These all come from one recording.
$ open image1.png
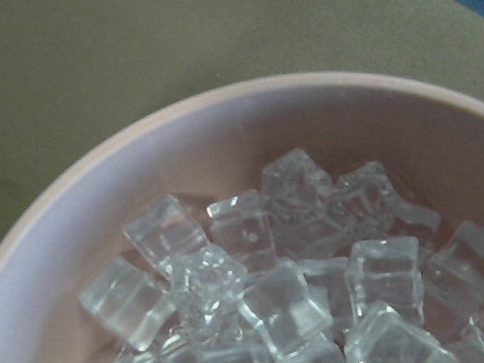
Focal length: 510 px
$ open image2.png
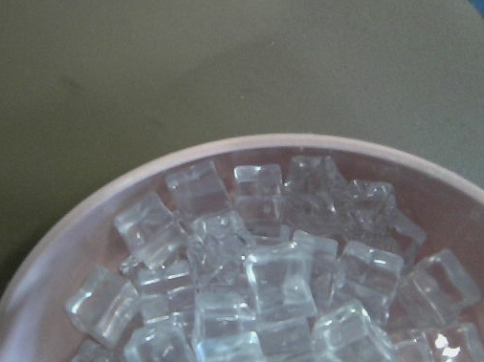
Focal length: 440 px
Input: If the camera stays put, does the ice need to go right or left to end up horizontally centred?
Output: right
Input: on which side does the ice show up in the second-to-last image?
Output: left
